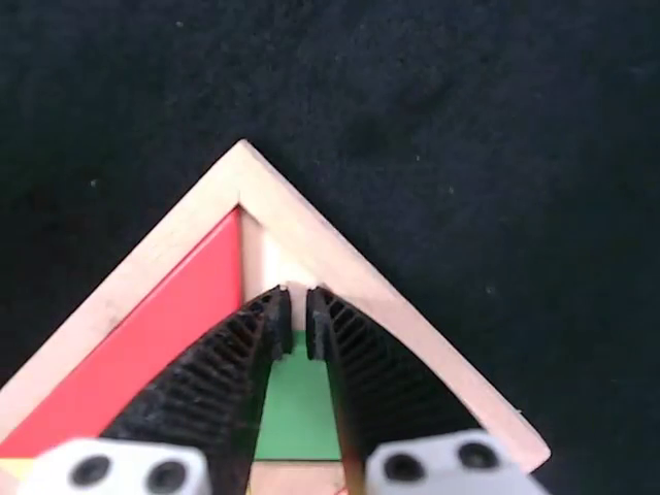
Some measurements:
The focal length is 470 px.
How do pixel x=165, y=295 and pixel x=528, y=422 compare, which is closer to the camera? pixel x=165, y=295
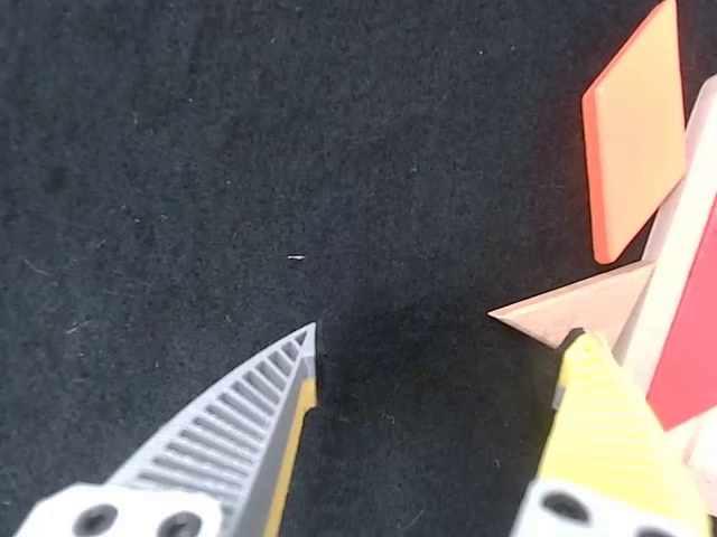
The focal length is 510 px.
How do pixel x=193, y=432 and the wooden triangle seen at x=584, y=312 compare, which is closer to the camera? pixel x=193, y=432
